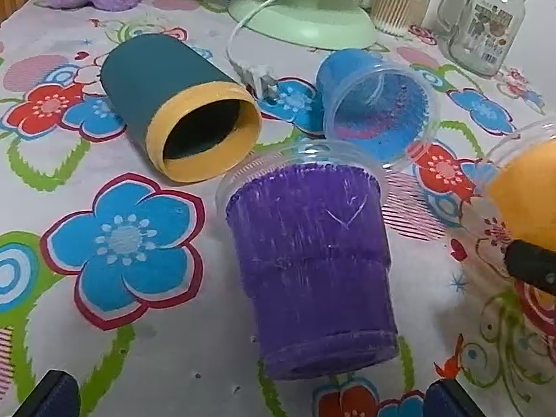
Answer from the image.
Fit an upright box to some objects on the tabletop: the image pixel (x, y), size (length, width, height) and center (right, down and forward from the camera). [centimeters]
purple plastic cup: [304, 219]; [7.7, 6.3, 7.2]; [1.0, 2.8, 16.2] cm

